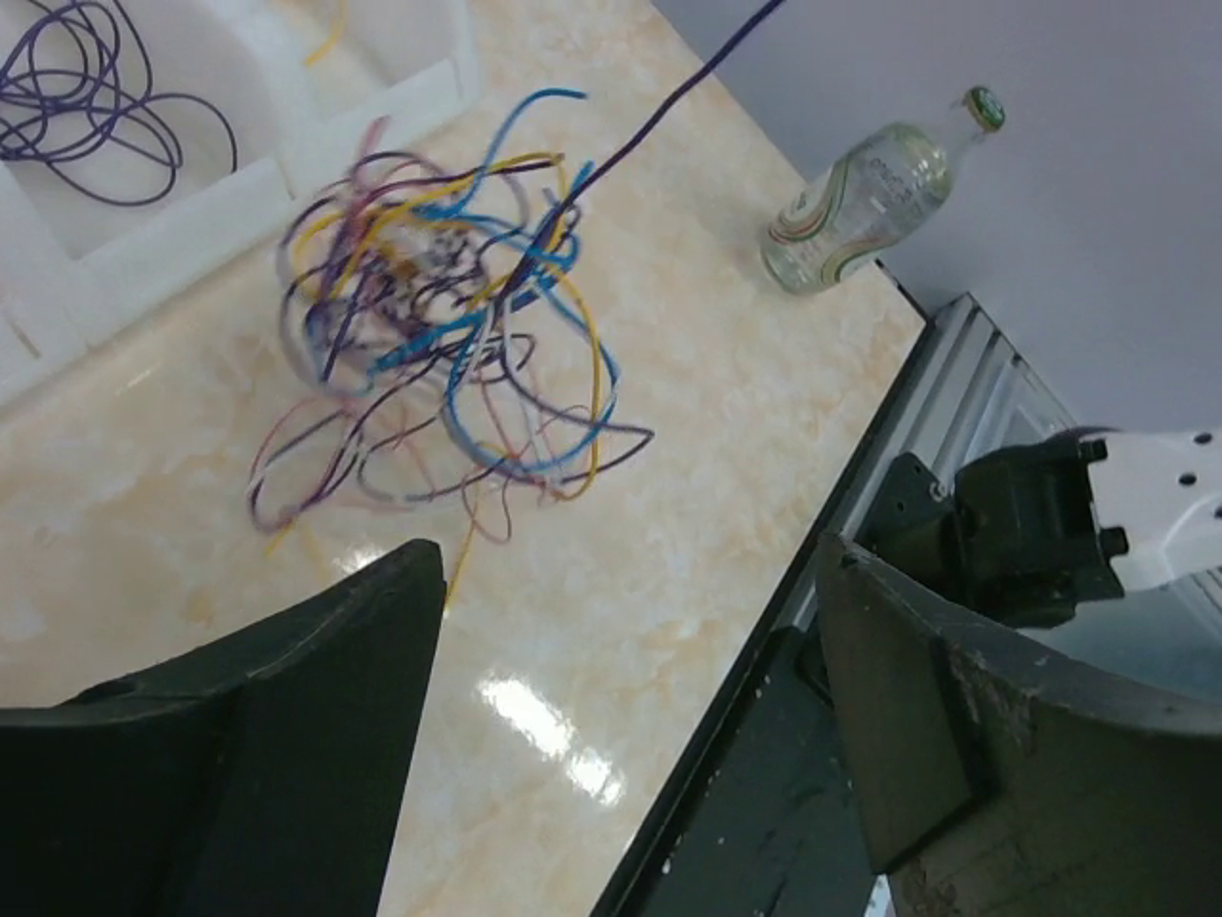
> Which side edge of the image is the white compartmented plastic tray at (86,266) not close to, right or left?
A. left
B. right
B.
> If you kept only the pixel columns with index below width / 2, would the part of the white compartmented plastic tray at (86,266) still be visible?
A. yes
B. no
A.
